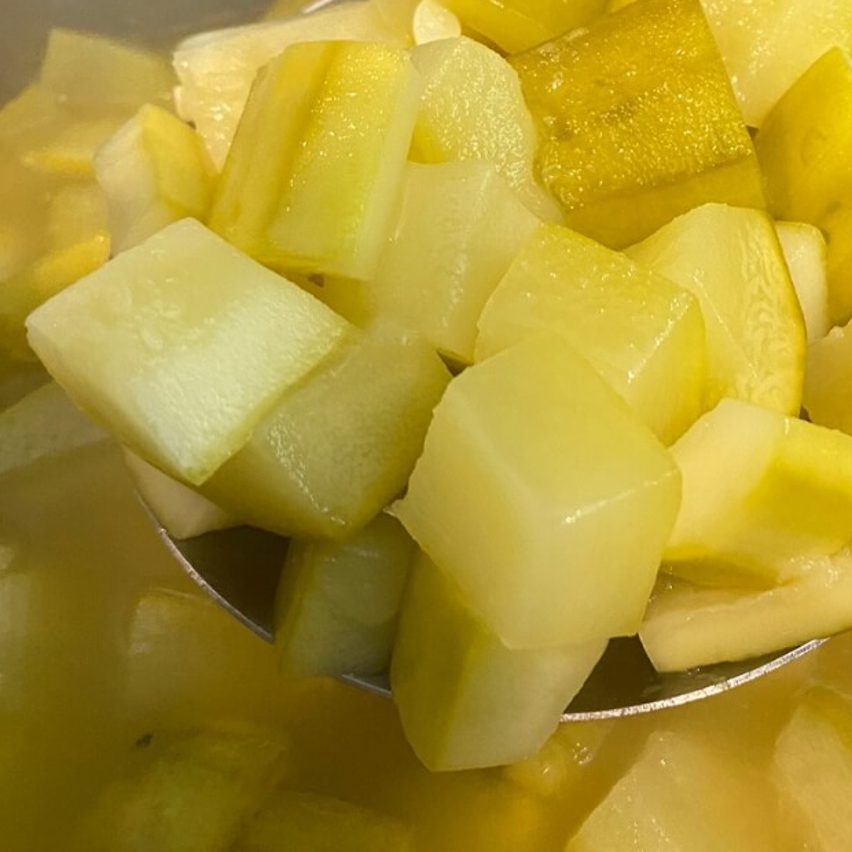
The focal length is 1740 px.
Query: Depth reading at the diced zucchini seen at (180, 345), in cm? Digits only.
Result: 15.8
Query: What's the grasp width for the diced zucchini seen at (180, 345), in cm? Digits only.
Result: 2.4
